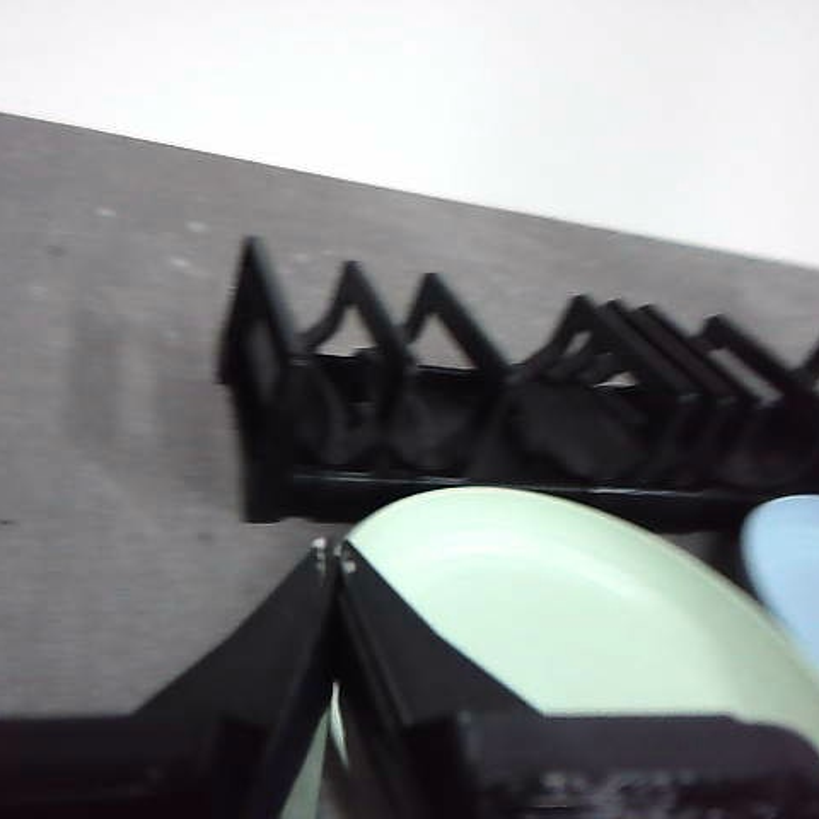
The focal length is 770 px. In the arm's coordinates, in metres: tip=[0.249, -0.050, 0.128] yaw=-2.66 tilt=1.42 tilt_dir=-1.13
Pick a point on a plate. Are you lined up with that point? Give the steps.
Plate: pixel (587, 613)
Spot straight below the gripper: below the image
Error right in the image ≈ 0.141 m
Error up in the image ≈ 0.140 m
Image right, in the arm's axes = (cos(yaw), sin(yaw)) = (cos(-2.66), sin(-2.66)) = (-0.886, -0.463)
Image up, in the arm's axes = (-sin(yaw), cos(yaw)) = (0.463, -0.886)
Move = error right · image right + error up · image up = 0.141 · (-0.886, -0.463) + 0.140 · (0.463, -0.886) = (-0.060, -0.189) m
Target = tip + move = (0.249, -0.050) + (-0.060, -0.189) = (0.189, -0.239) m
Length of the move = √((-0.060)² + (-0.189)²) = 0.198 m
Lined up (within 0.02 m)? 0.198 ≥ 0.02, so no
